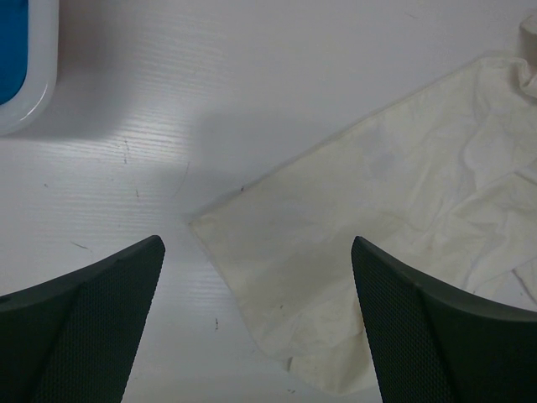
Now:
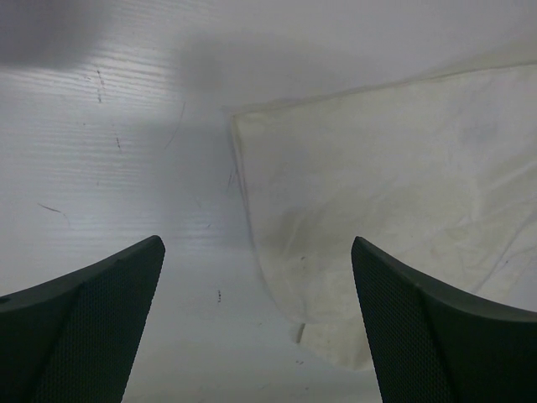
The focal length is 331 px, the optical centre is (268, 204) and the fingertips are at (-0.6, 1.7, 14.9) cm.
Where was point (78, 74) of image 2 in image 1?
[110, 143]
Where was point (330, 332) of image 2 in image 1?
[316, 360]
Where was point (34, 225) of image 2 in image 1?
[66, 259]
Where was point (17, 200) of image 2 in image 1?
[55, 239]
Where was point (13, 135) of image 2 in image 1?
[58, 189]
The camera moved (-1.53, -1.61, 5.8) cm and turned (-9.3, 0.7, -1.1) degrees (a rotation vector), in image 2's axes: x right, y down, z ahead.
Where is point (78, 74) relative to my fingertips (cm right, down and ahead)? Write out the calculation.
Match in image 1: (110, 143)
Lens distortion: small, but the point shifts too little to triangulate reliably
Depth ≈ 20.9 cm
Right of the camera ≈ -12.2 cm
Down from the camera ≈ -8.3 cm
From the fingertips = (right, down, depth) − fingertips = (-12.2, -8.3, 20.9) − (-0.6, 1.7, 14.9) = (-11.6, -10.0, 6.0) cm
Between the fingers? no
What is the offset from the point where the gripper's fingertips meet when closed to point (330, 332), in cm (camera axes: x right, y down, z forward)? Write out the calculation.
Match in image 1: (316, 360)
Lens distortion: small
With the camera's turn undone = (316, 360) rotated by (9.3, -0.7, 1.1) degrees = (307, 299)
Parallax in y = 299 − 332 = -33 px
Pixels from centre = 299 − 204 = 95 px
Depth = (focal length × move down − pixels from centre × move ahead) / parallax = (331 × (-1.61) − 95 × 5.8) / (-33) = (-532.91 − 551) / (-33) = -1083.91 / (-33) = 32.8 cm
Right of the camera ≈ 6.1 cm
Down from the camera ≈ 12.8 cm
From the fingertips = (right, down, depth) − fingertips = (6.1, 12.8, 32.8) − (-0.6, 1.7, 14.9) = (6.7, 11.1, 17.9) cm
Between the fingers? no
